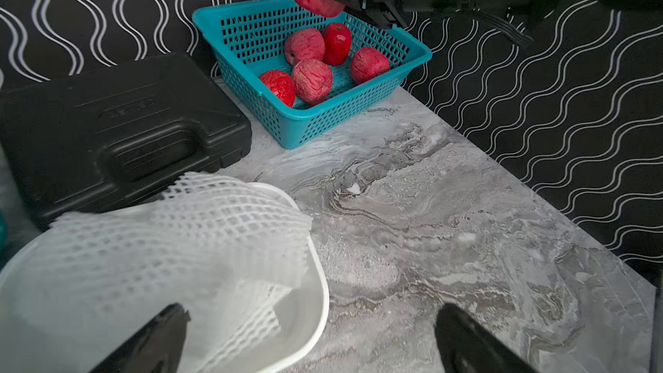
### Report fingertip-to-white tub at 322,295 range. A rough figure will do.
15 centimetres

